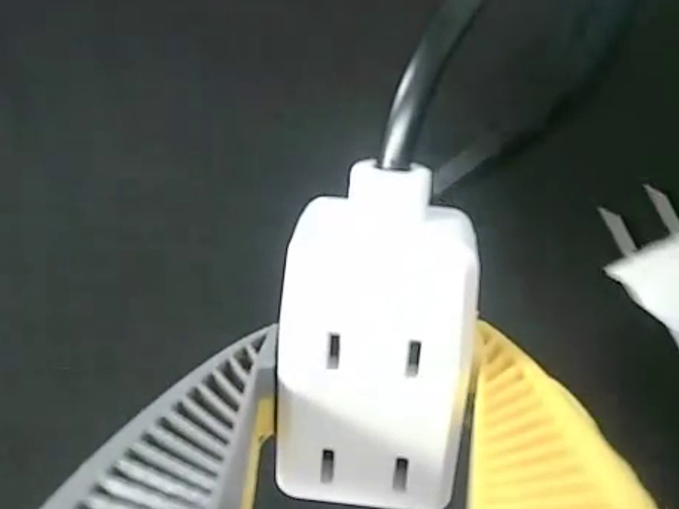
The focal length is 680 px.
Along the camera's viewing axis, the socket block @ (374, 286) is 107 mm out.
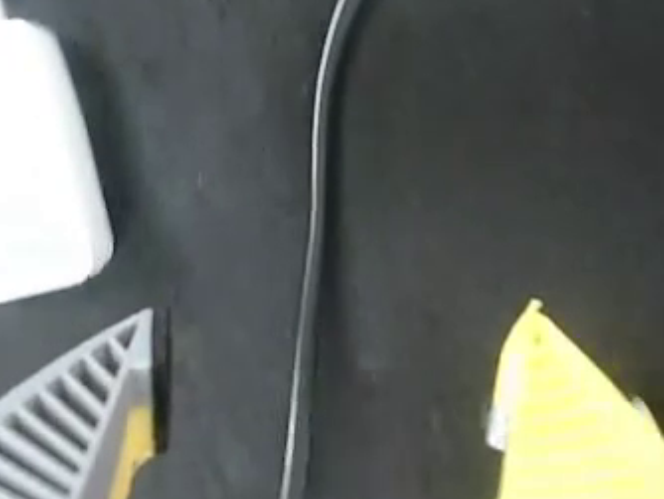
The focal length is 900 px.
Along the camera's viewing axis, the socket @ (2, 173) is 151 mm out.
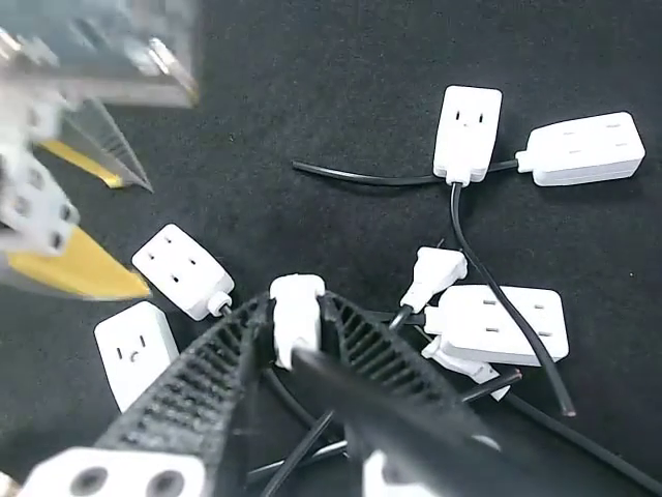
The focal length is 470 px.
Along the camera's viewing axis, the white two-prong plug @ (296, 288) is 134 mm out.
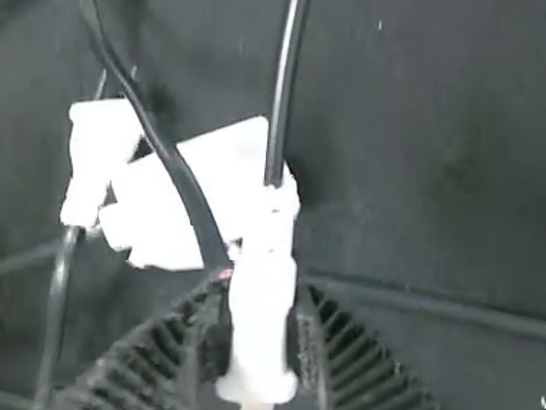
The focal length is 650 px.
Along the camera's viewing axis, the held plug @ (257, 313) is 123 mm out.
